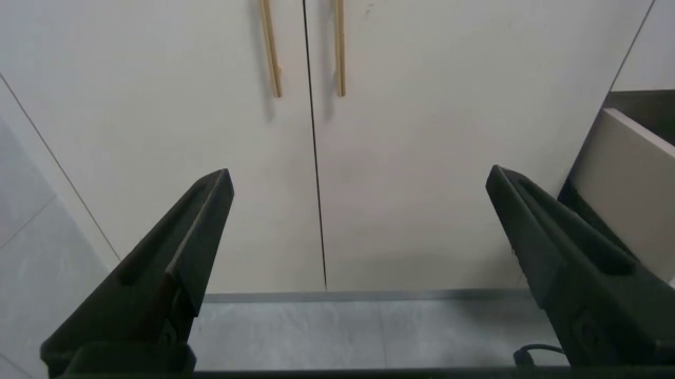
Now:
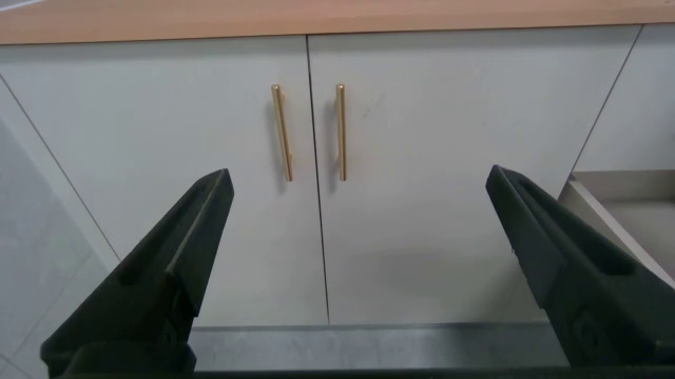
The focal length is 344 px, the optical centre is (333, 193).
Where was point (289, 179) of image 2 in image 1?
[278, 95]
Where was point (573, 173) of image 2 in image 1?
[609, 96]
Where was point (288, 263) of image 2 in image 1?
[280, 214]
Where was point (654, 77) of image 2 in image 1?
out of view
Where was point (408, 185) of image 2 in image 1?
[417, 111]
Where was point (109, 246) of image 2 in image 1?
[77, 192]
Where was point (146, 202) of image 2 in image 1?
[115, 133]
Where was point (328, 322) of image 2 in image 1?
[325, 289]
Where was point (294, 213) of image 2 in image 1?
[286, 147]
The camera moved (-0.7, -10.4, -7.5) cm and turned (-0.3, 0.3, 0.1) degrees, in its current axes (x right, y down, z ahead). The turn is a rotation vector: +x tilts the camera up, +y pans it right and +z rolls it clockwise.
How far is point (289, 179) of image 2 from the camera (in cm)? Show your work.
In image 1: (278, 95)
Lens distortion: small
With the camera's turn undone = (278, 95) rotated by (0.3, -0.3, -0.1) degrees = (276, 93)
Disparity in y = 93 − 179 = -86 px
Pixels from centre = 93 − 193 = -100 px
Depth = (focal length × move down − pixels from centre × move ahead) / disparity = (344 × (-10.4) − (-100) × (-7.5)) / (-86) = (-3577.6 − 750) / (-86) = -4327.6 / (-86) = 50.3 cm
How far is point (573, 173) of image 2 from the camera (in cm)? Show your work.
In image 1: (609, 96)
Lens distortion: too large to triangulate
Estimated depth ≈ 54.6 cm
